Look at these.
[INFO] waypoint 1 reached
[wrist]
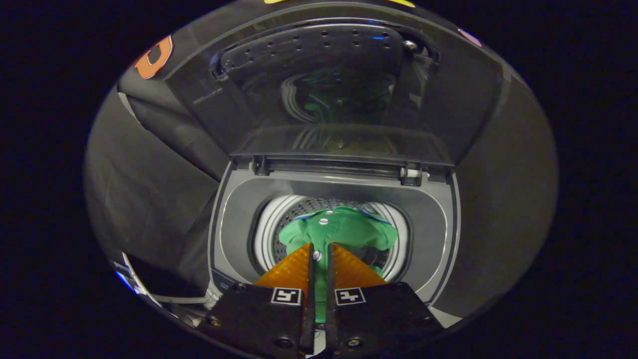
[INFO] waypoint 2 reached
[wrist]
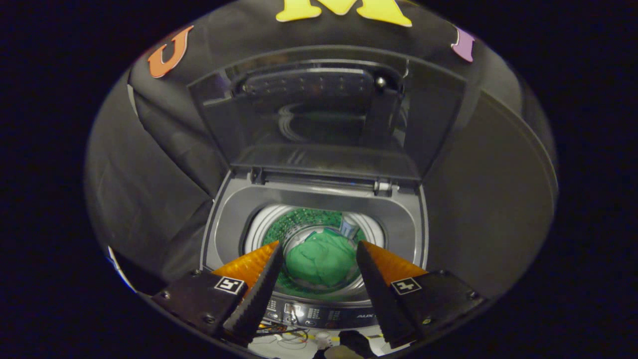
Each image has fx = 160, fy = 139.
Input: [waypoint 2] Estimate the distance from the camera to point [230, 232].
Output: 8.3 in
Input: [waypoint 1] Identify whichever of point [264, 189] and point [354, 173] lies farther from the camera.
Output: point [264, 189]
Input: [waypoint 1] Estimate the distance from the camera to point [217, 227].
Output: 7.4 in
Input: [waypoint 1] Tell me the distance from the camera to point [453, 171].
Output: 6.2 in
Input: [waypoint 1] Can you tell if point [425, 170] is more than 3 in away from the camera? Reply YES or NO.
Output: YES
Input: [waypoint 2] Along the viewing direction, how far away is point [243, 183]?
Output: 9.9 in
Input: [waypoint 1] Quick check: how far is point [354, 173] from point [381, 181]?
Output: 1.4 in
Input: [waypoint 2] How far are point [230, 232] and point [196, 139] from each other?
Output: 25.9 in
